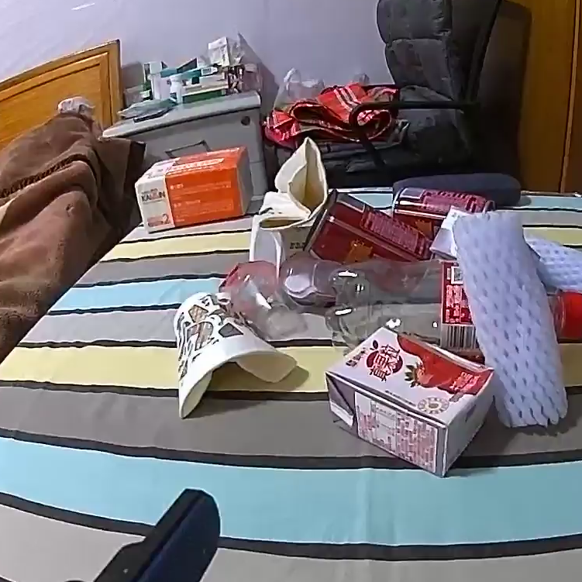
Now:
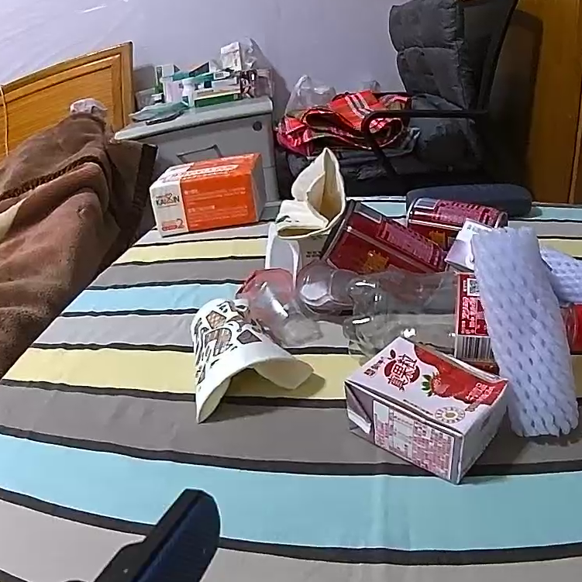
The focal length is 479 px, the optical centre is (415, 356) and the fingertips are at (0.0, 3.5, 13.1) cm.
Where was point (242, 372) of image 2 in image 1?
[223, 366]
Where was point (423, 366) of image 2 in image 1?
[406, 356]
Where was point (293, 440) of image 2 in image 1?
[276, 434]
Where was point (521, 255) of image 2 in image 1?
[506, 241]
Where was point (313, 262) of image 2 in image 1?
[296, 253]
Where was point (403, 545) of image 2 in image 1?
[388, 540]
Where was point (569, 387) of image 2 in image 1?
[557, 376]
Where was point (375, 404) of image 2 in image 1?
[356, 396]
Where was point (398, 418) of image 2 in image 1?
[381, 410]
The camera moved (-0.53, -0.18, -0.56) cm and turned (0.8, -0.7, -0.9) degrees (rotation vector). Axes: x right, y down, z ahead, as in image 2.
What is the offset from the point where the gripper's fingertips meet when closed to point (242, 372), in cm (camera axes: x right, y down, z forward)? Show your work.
In image 1: (223, 366)
Lens distortion: too large to triangulate
Estimated depth ≈ 29.5 cm
Right of the camera ≈ -11.2 cm
Down from the camera ≈ 1.1 cm
From the fingertips = (right, down, depth) − fingertips = (-11.2, 1.1, 29.5) − (0.0, 3.5, 13.1) = (-11.2, -2.4, 16.4) cm
Between the fingers? no
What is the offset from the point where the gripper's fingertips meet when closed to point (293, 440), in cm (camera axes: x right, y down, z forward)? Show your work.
In image 1: (276, 434)
Lens distortion: too large to triangulate
Estimated depth ≈ 25.0 cm
Right of the camera ≈ -6.6 cm
Down from the camera ≈ 4.6 cm
From the fingertips = (right, down, depth) − fingertips = (-6.6, 4.6, 25.0) − (0.0, 3.5, 13.1) = (-6.6, 1.1, 11.9) cm
Between the fingers? no
